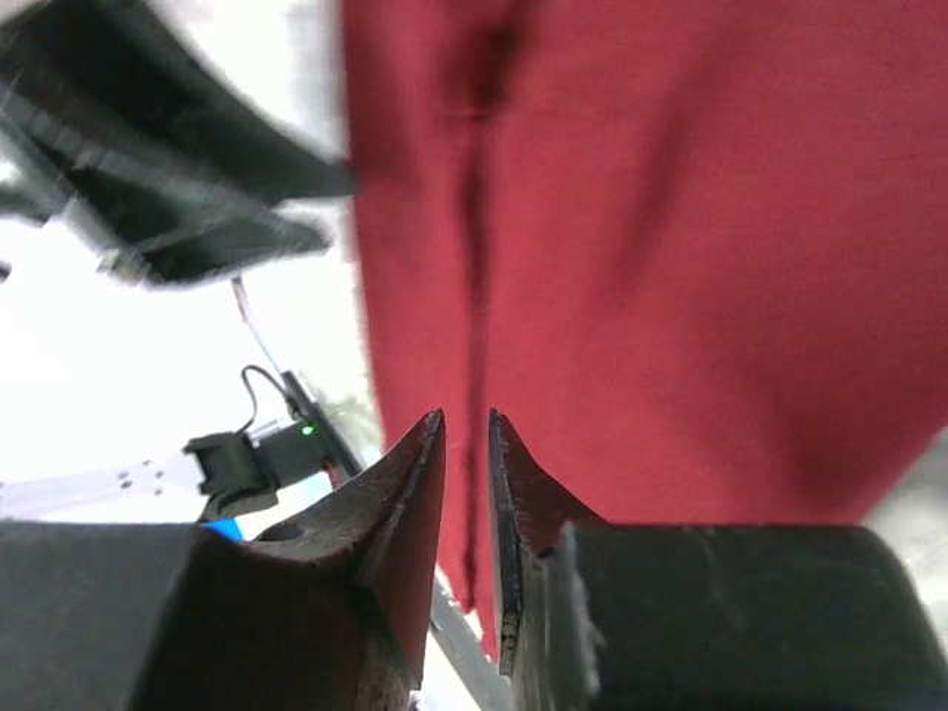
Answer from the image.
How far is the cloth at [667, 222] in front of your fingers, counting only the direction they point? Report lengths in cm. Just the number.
3.4

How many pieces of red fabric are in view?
There is one piece of red fabric.

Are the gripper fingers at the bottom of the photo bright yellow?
No, the gripper fingers at the bottom are black or dark grey.

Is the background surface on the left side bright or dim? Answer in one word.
Bright

